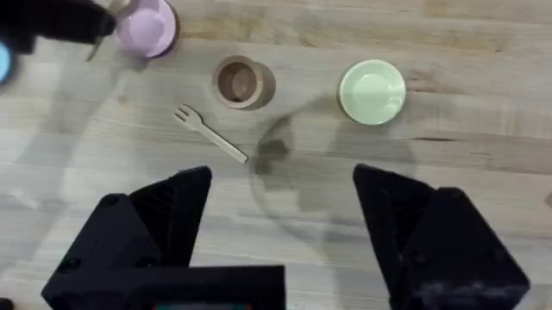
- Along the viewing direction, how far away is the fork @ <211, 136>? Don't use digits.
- Sixteen inches
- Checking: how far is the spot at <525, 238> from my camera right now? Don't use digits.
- Sixteen inches
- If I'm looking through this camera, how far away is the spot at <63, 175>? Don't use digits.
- Seventeen inches
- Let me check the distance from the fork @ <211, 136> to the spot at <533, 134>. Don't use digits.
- Sixteen inches
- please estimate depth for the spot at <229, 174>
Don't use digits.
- Sixteen inches
